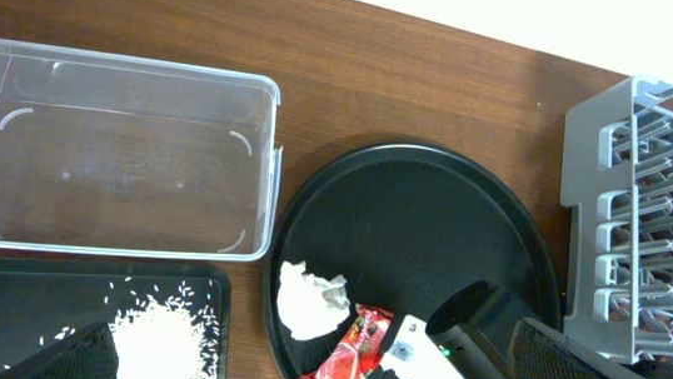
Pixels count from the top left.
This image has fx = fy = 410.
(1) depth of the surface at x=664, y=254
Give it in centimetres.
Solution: 52.8
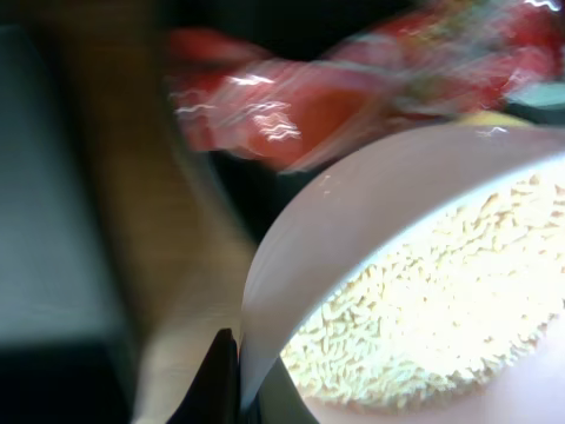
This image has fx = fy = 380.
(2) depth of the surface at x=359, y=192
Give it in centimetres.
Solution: 9.0
